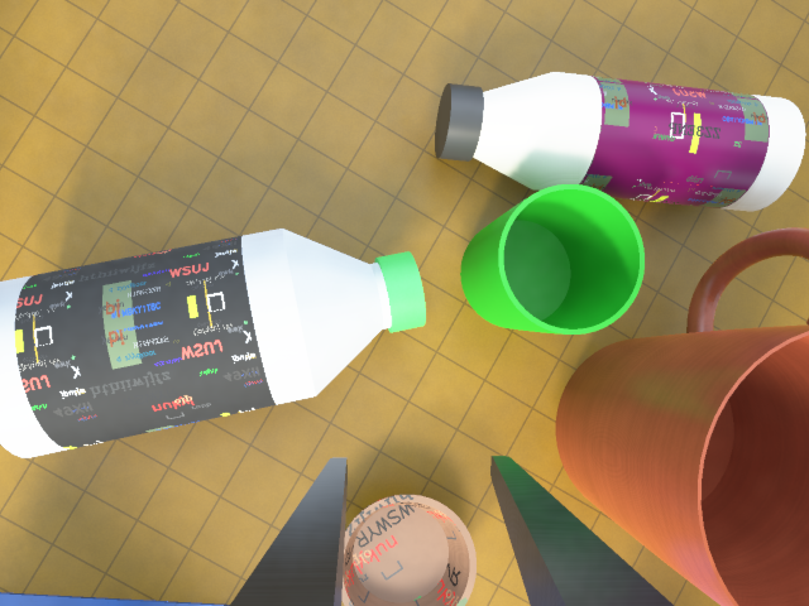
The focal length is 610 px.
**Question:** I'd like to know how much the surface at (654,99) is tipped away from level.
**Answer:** 25°.

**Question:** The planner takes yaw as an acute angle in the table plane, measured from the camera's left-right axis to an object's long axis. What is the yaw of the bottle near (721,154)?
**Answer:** 4°.

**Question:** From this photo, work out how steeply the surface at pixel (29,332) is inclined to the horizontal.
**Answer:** 17°.

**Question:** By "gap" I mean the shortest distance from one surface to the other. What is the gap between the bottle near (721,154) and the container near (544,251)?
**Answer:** 0.8 cm.

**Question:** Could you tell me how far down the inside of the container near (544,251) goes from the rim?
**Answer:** 5.4 cm.

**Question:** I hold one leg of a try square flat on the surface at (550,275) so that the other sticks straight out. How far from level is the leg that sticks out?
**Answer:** 90°.

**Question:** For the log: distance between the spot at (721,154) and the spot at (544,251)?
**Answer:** 7.6 cm.

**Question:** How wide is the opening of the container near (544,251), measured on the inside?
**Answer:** 5.0 cm.

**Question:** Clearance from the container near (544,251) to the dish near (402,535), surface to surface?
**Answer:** 7.8 cm.

